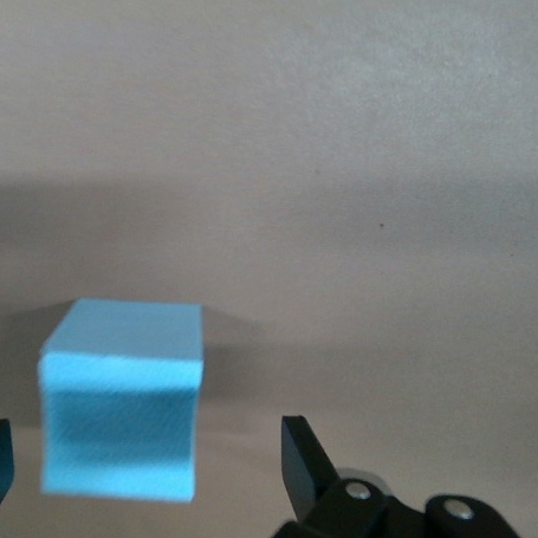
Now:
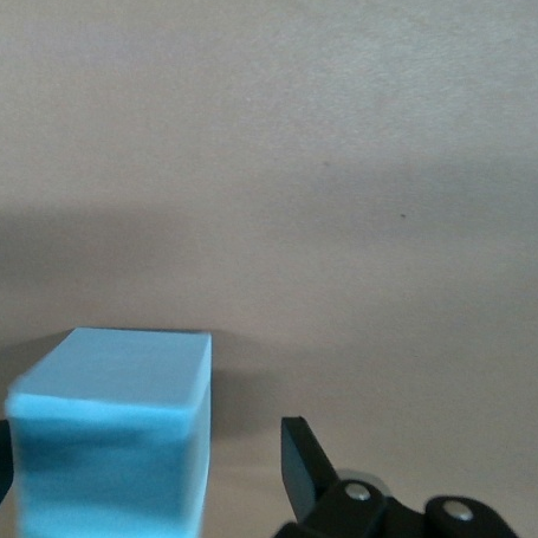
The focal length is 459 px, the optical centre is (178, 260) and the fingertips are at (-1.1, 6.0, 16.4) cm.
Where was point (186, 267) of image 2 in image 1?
[182, 252]
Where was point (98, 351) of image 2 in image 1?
[107, 317]
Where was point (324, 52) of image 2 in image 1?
[325, 71]
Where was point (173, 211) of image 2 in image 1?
[175, 200]
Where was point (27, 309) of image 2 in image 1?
[35, 278]
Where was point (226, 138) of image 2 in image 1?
[229, 140]
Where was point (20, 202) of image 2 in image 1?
[37, 180]
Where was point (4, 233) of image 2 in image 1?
[18, 207]
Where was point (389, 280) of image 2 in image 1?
[364, 282]
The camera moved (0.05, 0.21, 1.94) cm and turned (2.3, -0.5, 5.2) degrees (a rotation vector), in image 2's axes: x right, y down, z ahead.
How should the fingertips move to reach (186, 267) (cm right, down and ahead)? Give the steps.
In image 1: (182, 252)
Lens distortion: small
With the camera's turn undone = (182, 252) rotated by (-2.3, 0.5, -5.2) degrees = (186, 270)
Shift in y = 270 − 267 = 3 px, too small to triangulate
Estimated depth ≈ 18.9 cm
Right of the camera = (x − centre x) × depth / focal length = (186 − 178) × 18.9 / 459 = 0.3 cm
Down from the camera = (y − centre y) × depth / focal length = (267 − 260) × 18.9 / 459 = 0.3 cm
Offset = (right, down, depth) − fingertips = (0.3, 0.3, 18.9) − (-1.1, 6.0, 16.4) = (1.4, -5.7, 2.5) cm
Would closing now pinch that exact spot? no
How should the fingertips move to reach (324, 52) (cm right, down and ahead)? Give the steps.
In image 1: (325, 71)
Lens distortion: small
With the camera's turn undone = (325, 71) rotated by (-2.3, 0.5, -5.2) degrees = (310, 79)
Shift in y = 79 − 52 = 27 px
Pixels from centre = 79 − 260 = -181 px
Depth = (focal length × move down − pixels from centre × move ahead) / shift = (459 × 0.21 − (-181) × 1.94) / 27 = (96.39 − (-351.14)) / 27 = 447.53 / 27 = 16.6 cm
Right of the camera = (x − centre x) × depth / focal length = (324 − 178) × 16.6 / 459 = 5.3 cm
Down from the camera = (y − centre y) × depth / focal length = (52 − 260) × 16.6 / 459 = -7.5 cm
Offset = (right, down, depth) − fingertips = (5.3, -7.5, 16.6) − (-1.1, 6.0, 16.4) = (6.4, -13.5, 0.2) cm
Would closing now pinch that exact spot? no
